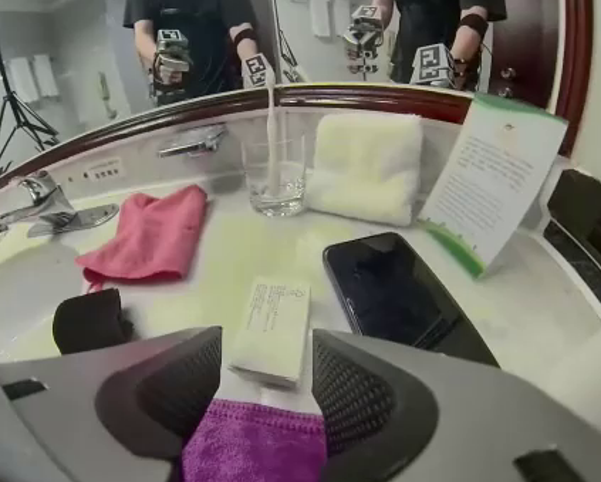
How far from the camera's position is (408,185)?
21.7 cm

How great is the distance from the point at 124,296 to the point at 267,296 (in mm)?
148

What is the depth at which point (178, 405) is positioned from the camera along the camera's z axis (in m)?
0.06

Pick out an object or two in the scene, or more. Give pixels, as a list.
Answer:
- purple cloth [250,478]

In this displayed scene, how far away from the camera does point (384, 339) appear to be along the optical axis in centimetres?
13.2

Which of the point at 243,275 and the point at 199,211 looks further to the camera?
the point at 199,211

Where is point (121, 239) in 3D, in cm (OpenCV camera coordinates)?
(-20.4, 0.2, 19.5)

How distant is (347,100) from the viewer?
0.779ft

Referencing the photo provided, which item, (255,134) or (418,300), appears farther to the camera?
(255,134)

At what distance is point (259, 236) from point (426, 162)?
21.0 centimetres

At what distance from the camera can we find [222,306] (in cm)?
16.3

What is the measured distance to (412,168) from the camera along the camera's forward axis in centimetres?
21.2

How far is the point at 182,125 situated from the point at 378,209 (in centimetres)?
31.5

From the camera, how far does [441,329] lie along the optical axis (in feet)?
0.43

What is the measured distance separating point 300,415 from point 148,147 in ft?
1.36

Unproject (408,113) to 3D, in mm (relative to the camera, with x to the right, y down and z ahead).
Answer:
(126, -141, 209)

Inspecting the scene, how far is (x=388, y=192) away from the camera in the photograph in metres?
0.22
